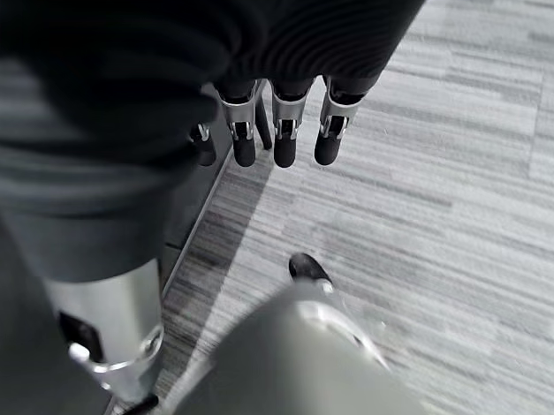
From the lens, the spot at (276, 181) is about 704 mm away.
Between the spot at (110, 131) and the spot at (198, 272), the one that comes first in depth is the spot at (110, 131).
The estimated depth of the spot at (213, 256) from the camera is 664 mm.
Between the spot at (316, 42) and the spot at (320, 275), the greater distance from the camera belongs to the spot at (320, 275).
